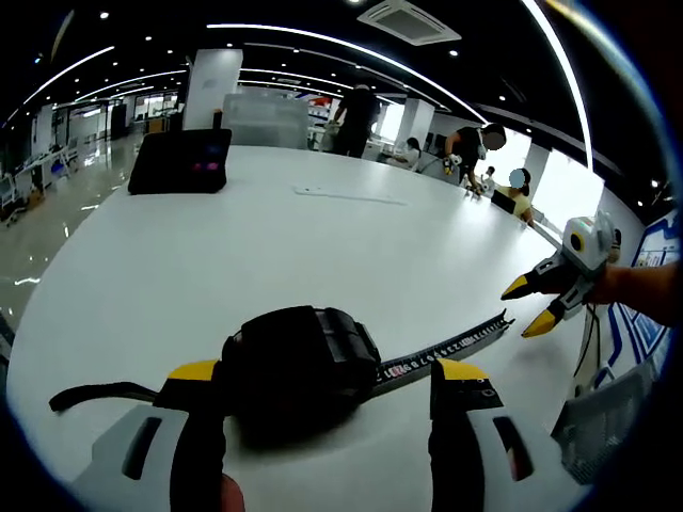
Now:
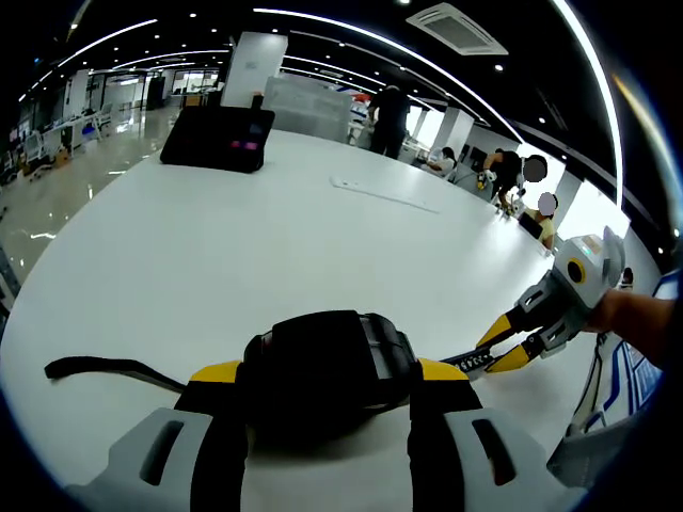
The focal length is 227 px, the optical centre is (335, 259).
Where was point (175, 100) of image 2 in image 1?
[138, 127]
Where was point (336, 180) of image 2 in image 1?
[300, 188]
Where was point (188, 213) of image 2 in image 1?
[160, 242]
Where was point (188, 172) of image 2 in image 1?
[156, 200]
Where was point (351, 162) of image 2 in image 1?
[316, 167]
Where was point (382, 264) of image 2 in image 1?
[354, 263]
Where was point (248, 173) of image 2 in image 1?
[213, 193]
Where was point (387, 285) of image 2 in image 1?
[362, 283]
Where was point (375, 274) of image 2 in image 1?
[348, 275]
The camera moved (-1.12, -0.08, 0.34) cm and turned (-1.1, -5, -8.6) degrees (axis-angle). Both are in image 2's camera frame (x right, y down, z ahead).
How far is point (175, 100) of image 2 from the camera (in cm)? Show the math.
In image 1: (138, 127)
Lens distortion: too large to triangulate
Depth ≈ 329.4 cm
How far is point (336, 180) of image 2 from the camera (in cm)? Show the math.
In image 1: (300, 188)
Lens distortion: small
Without the rotation = (300, 188) rotated by (1.1, 5, 8.6) degrees = (331, 181)
Parallax in x = 331 − 336 = -5 px, too small to triangulate
Depth ≈ 50.4 cm
